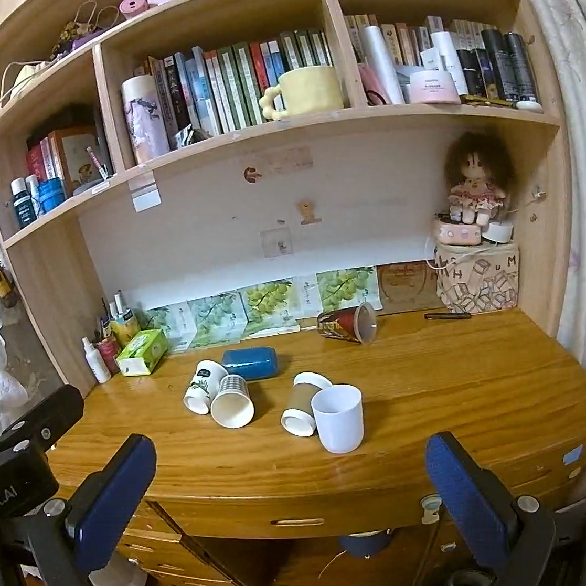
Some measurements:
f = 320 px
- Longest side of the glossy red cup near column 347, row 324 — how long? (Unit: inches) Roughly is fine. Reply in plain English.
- At its longest, the glossy red cup near column 347, row 324 measures roughly 5in.
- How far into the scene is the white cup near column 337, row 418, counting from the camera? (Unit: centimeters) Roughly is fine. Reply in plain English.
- From the viewpoint of this photo, the white cup near column 337, row 418 is 40cm away.
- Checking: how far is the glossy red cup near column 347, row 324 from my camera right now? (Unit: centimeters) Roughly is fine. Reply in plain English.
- From the viewpoint of this photo, the glossy red cup near column 347, row 324 is 64cm away.
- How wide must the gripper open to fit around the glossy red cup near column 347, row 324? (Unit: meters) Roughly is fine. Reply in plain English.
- A gripper closing on the glossy red cup near column 347, row 324 needs an opening of about 0.07m.
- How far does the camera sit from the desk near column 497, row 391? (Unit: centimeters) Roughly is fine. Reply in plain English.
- Relative to the camera, the desk near column 497, row 391 sits at a depth of 46cm.
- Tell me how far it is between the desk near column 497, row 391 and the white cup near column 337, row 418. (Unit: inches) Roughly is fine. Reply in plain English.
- The distance separating the desk near column 497, row 391 and the white cup near column 337, row 418 is roughly 12in.
